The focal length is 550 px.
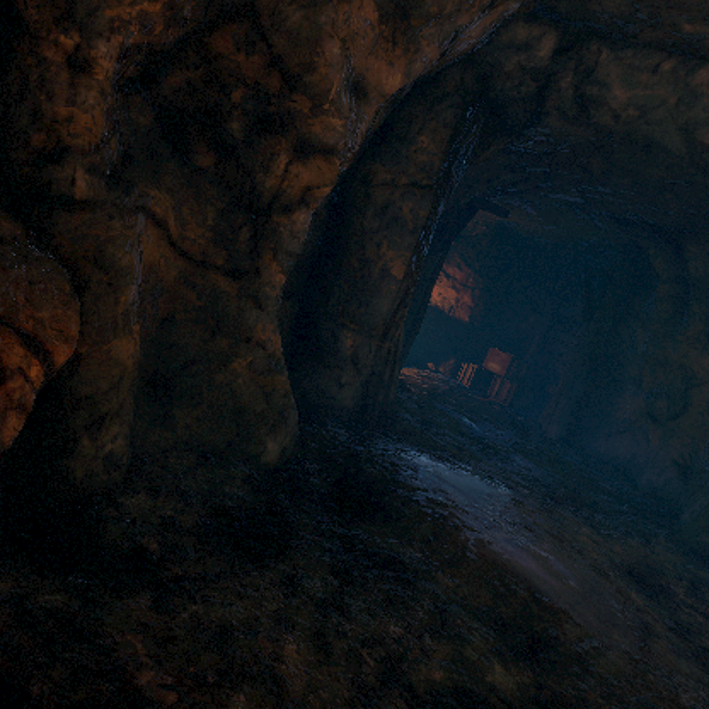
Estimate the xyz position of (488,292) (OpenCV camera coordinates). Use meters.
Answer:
(3.73, -1.87, 16.17)

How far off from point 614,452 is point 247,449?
32.7 feet

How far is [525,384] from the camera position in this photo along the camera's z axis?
16.3 meters

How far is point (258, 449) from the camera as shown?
14.5 ft

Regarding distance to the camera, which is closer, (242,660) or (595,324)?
(242,660)

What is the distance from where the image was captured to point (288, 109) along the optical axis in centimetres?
416

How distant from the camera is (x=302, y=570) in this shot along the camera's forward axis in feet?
10.8

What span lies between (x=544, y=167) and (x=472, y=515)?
632cm

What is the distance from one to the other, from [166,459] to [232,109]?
2.75 metres

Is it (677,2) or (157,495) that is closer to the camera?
(157,495)

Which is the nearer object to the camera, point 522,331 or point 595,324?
point 595,324

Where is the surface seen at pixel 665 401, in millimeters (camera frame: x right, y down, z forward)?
(5372, 723, 10636)

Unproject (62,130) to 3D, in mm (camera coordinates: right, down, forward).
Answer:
(-1760, -1344, 2937)

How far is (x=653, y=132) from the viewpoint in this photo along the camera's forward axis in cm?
668

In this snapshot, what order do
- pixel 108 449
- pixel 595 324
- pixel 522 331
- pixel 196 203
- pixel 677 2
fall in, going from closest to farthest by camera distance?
pixel 108 449
pixel 196 203
pixel 677 2
pixel 595 324
pixel 522 331

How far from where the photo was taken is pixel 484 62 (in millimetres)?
6347

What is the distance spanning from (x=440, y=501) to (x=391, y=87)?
3.95m

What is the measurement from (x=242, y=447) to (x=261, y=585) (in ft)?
4.84

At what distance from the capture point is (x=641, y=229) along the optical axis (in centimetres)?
1065

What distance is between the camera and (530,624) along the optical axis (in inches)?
152

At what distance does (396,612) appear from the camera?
329 centimetres

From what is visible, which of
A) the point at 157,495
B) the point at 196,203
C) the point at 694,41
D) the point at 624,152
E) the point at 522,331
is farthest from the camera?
the point at 522,331

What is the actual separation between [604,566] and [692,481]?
16.8 ft
